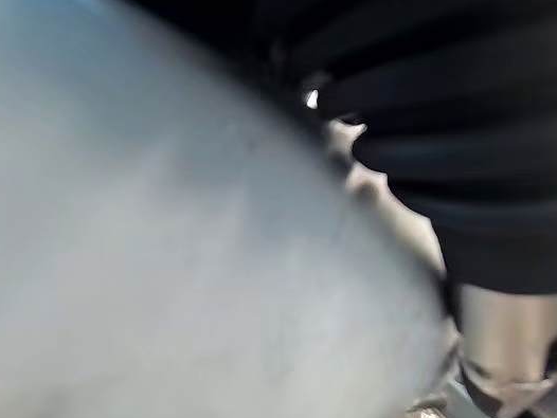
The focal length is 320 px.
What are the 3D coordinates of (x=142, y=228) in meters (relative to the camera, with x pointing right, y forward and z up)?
(-0.026, 0.059, -0.004)

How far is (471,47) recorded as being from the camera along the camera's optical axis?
0.064 meters

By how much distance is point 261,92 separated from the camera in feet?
0.277

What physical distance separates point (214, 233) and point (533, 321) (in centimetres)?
12.8

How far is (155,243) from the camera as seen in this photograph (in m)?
0.060

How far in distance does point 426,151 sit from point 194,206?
0.057 m

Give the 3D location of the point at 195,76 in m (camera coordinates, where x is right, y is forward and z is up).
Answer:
(-0.017, 0.068, 0.027)

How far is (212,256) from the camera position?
0.220ft

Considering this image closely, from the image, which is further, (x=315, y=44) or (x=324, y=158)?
(x=324, y=158)

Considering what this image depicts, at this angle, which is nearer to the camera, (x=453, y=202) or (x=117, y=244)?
(x=117, y=244)

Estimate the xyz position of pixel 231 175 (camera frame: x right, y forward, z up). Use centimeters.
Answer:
(-1.0, 6.7, 0.7)

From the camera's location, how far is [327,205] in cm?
8.8

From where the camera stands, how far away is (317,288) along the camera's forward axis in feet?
0.271

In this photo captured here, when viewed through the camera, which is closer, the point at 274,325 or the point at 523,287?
the point at 274,325

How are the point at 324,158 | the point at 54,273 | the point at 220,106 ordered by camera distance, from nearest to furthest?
the point at 54,273 < the point at 220,106 < the point at 324,158

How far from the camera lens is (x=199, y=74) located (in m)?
0.069

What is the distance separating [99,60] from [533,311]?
0.500 feet

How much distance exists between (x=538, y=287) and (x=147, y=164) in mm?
130

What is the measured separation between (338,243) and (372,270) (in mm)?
21

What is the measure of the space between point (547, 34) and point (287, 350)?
85 millimetres

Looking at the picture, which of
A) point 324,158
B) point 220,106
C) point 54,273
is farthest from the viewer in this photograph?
point 324,158

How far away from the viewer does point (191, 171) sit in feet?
0.204

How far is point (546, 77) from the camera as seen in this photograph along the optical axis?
0.065m
